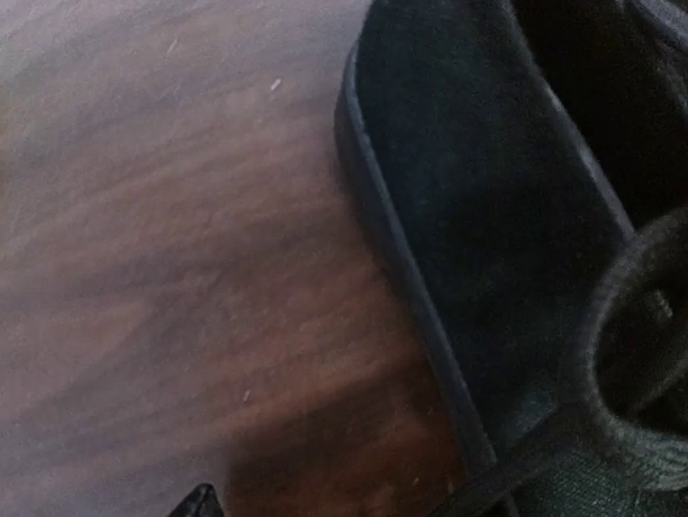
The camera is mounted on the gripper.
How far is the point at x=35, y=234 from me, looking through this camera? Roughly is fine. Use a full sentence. In camera coordinates, the point at x=35, y=234 has a depth of 11 cm.
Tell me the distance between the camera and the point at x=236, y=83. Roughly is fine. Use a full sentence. The camera's distance to the point at x=236, y=83 comes out to 12 cm.
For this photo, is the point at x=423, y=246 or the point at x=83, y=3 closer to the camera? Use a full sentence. Of the two, the point at x=423, y=246 and the point at x=83, y=3, the one nearest the camera is the point at x=423, y=246.
